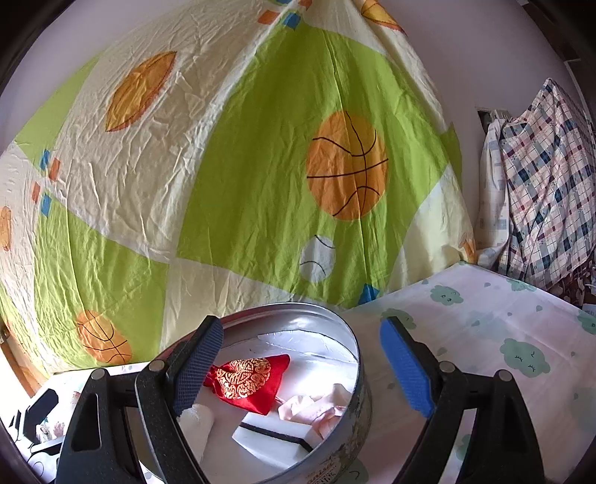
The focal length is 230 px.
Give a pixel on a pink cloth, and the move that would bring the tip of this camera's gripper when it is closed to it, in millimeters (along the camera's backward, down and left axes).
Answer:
[317,408], offset (-1, 66, -10)

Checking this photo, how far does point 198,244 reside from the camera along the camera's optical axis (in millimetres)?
312

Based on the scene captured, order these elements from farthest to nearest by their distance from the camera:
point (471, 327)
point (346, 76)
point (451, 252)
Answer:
point (451, 252), point (346, 76), point (471, 327)

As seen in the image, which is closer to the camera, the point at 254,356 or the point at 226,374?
the point at 226,374

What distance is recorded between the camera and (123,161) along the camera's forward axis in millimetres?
245

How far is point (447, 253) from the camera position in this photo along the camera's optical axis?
0.347 meters

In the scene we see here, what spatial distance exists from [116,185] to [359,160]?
374 mm

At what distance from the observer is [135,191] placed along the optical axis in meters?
0.262

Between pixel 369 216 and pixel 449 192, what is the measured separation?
14.1 centimetres

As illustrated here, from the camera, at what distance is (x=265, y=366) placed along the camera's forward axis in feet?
0.754

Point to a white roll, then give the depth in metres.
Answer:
(197, 428), 0.161 metres

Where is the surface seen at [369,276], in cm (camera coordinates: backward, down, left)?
(-36.3, 3.2, -11.2)

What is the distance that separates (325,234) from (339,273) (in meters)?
0.066

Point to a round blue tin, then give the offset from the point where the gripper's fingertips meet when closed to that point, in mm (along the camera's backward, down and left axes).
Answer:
[346, 439], offset (12, 89, -31)

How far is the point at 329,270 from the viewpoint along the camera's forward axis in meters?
0.349

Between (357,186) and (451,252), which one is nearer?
(357,186)

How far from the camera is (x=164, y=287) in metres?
0.314

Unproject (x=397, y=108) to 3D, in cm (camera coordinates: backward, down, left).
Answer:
(-28.3, -23.4, -15.3)

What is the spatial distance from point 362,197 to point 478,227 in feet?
0.914

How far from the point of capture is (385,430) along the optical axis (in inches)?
5.64
